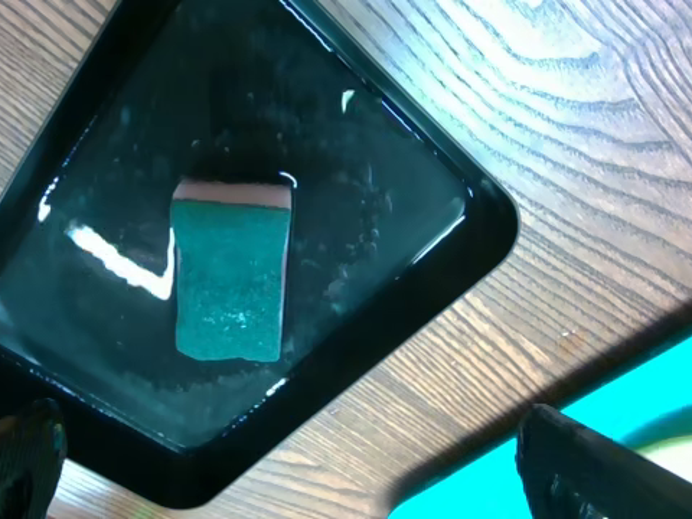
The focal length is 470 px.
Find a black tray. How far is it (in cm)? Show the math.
Location: (227, 91)
Edge pixels: (35, 142), (387, 354)
Size in the image = sqrt((387 - 35)^2 + (354 - 142)^2) = 411 px
Real size: about 19.8 cm
Depth = focal length * real size / size in the image = 470 * 19.8 / 411 = 22.6 cm
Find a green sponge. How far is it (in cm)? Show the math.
Location: (229, 216)
Edge pixels: (178, 270), (283, 273)
Size in the image = sqrt((283 - 178)^2 + (273 - 270)^2) = 105 px
Real size: about 5.0 cm
Depth = focal length * real size / size in the image = 470 * 5.0 / 105 = 22.4 cm
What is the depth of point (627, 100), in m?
0.218
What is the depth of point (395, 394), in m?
0.303
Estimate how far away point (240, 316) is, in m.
0.237
